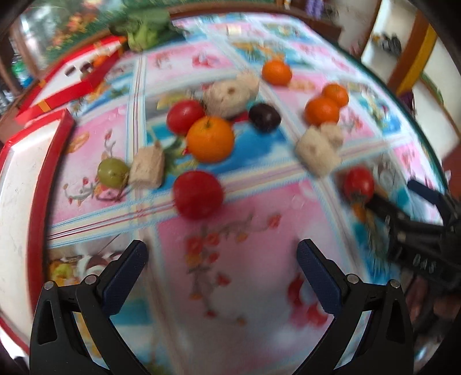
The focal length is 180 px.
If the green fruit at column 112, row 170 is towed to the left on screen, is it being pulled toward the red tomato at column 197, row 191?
no
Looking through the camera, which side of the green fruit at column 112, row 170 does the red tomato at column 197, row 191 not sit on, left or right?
left
